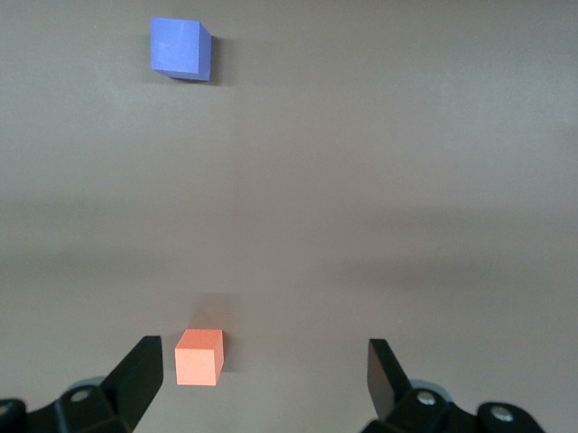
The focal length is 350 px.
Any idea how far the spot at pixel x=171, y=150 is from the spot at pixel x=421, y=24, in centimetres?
approx. 39cm
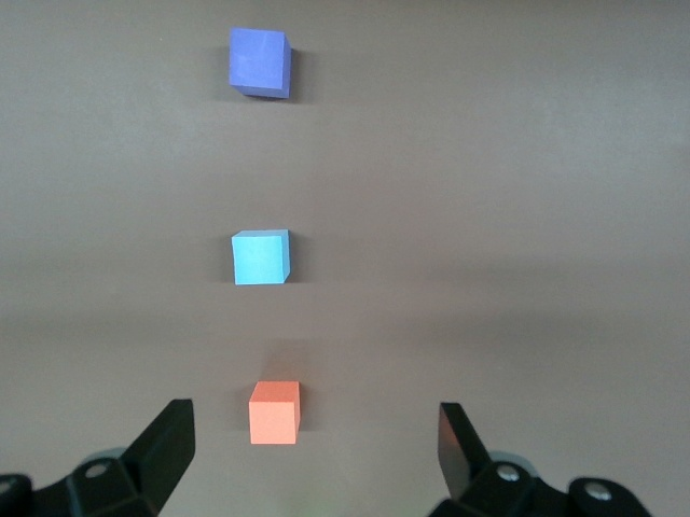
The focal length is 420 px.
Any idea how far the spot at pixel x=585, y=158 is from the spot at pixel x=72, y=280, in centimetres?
approx. 71cm
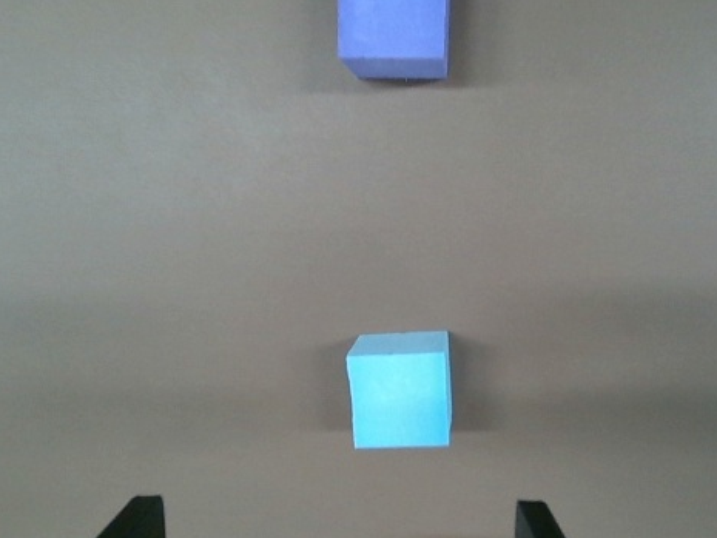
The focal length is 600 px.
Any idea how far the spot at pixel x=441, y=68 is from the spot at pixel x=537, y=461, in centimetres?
approx. 27cm
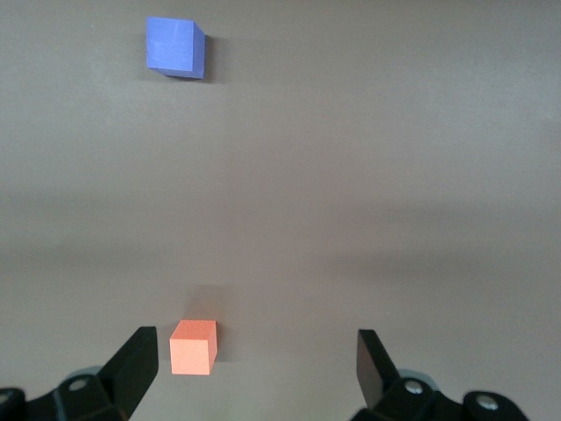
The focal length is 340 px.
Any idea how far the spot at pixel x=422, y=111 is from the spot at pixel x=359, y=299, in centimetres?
approx. 31cm
